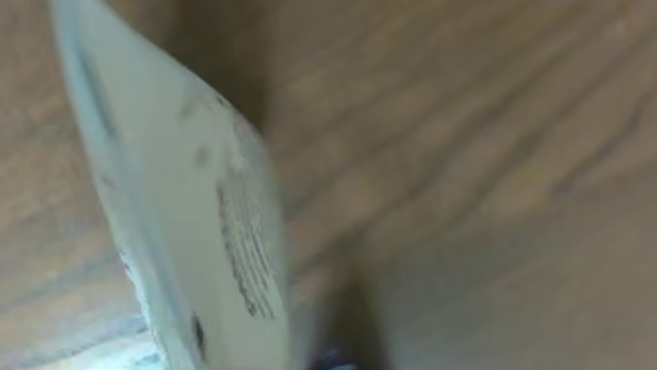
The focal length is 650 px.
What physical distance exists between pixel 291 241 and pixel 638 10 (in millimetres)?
169

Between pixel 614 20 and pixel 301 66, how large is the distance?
0.128 m

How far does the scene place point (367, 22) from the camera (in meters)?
0.269

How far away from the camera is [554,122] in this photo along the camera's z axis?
0.288 meters

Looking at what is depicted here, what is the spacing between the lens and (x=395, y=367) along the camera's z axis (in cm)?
28.9

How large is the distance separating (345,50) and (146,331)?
144 mm

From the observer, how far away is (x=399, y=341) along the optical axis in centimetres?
28.8

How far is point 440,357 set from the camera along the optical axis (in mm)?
292

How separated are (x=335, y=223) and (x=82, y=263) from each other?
10.8 cm

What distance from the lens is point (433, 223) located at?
0.284m

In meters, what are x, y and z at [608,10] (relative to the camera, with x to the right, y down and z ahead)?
(0.111, -0.070, 0.286)

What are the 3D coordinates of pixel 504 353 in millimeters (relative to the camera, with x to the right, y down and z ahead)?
(76, 75, 297)

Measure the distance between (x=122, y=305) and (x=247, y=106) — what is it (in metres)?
0.099

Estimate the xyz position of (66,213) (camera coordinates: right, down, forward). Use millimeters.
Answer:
(-109, 12, 255)

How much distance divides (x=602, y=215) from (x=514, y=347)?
0.222 feet

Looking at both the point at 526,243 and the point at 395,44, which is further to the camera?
the point at 526,243

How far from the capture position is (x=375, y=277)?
28.2 centimetres

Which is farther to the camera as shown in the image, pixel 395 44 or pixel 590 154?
pixel 590 154

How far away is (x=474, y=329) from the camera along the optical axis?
29.3cm

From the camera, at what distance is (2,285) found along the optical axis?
0.831ft
